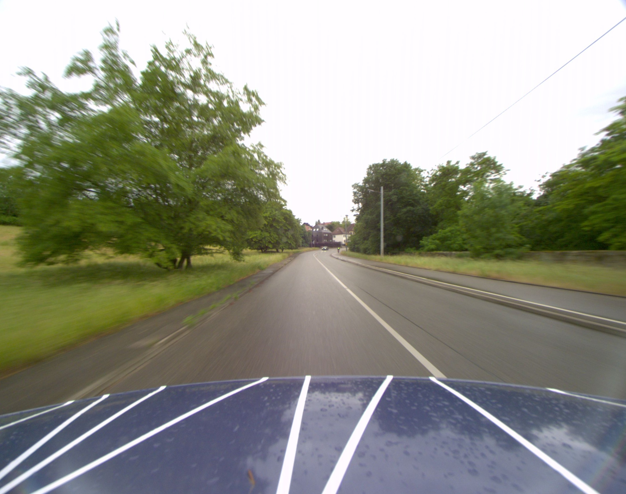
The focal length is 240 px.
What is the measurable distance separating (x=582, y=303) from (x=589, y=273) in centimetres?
569

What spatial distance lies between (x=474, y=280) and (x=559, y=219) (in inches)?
718

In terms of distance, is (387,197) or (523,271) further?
(387,197)

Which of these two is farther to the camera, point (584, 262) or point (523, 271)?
point (584, 262)

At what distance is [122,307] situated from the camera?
211 inches

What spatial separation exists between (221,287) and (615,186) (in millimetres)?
24700

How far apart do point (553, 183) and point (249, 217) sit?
27.3 m

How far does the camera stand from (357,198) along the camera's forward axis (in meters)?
37.8

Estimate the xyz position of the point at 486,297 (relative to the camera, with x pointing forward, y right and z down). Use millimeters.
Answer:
(7611, 5406, 1591)

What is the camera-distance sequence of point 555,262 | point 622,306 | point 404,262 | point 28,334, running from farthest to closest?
point 404,262 > point 555,262 > point 622,306 > point 28,334

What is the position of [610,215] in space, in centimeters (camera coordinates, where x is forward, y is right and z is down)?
(1713, 2046, -217)

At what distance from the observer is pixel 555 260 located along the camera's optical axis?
1315cm

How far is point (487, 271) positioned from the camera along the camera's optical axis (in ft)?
40.1

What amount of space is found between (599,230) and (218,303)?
3037 centimetres

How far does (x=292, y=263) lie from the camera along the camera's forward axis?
2885 centimetres

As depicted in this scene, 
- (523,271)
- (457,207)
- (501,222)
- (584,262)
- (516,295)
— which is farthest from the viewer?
(457,207)

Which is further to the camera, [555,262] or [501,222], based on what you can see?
[501,222]

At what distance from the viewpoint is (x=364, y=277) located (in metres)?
14.5

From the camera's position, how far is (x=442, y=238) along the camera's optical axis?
1038 inches

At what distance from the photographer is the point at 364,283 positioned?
12.0 meters

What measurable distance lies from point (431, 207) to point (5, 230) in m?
73.4

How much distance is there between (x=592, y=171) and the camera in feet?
57.6

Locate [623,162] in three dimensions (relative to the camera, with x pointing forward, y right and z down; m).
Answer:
(15.20, 18.77, -5.11)
